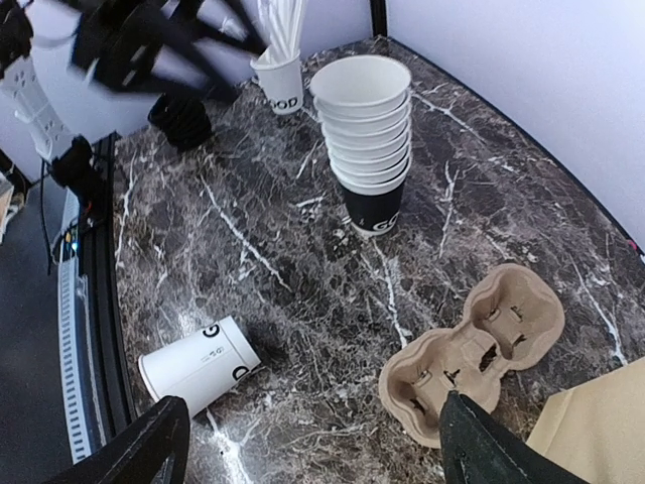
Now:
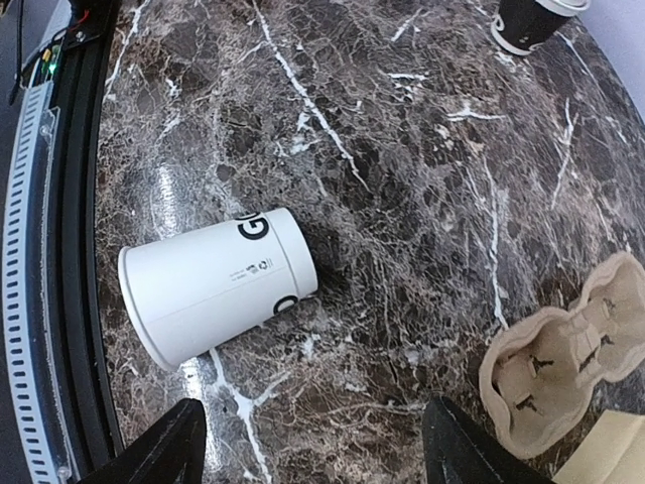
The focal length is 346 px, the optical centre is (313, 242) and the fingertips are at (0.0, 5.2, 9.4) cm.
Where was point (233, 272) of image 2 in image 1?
[202, 357]
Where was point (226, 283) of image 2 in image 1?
[199, 364]
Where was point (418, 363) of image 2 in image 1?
[348, 397]
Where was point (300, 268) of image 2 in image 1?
[241, 348]
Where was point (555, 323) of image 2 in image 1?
[444, 339]
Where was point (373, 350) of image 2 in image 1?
[312, 394]
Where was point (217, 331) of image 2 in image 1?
[199, 391]
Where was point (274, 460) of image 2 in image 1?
out of view
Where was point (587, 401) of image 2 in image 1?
[496, 391]
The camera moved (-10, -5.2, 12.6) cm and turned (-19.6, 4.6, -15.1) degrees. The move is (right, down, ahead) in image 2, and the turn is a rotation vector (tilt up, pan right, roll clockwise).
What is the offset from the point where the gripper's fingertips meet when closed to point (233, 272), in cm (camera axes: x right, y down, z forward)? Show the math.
In image 1: (202, 357)
Lens distortion: too large to triangulate
Estimated depth ≈ 19.3 cm
Right of the camera = (x − centre x) × depth / focal length = (233 − 313) × 19.3 / 346 = -4.5 cm
Down from the camera = (y − centre y) × depth / focal length = (272 − 242) × 19.3 / 346 = 1.7 cm
Offset = (right, down, depth) − fingertips = (-4.5, 1.7, 19.3) − (0.0, 5.2, 9.4) = (-4.5, -3.5, 9.9) cm
Would closing now pinch that exact spot? no
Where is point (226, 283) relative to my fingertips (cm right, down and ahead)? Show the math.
In image 1: (199, 364)
Lens distortion: too large to triangulate
Estimated depth ≈ 19.1 cm
Right of the camera = (x − centre x) × depth / focal length = (226 − 313) × 19.1 / 346 = -4.8 cm
Down from the camera = (y − centre y) × depth / focal length = (283 − 242) × 19.1 / 346 = 2.3 cm
Offset = (right, down, depth) − fingertips = (-4.8, 2.3, 19.1) − (0.0, 5.2, 9.4) = (-4.8, -2.9, 9.7) cm
Would closing now pinch that exact spot? no
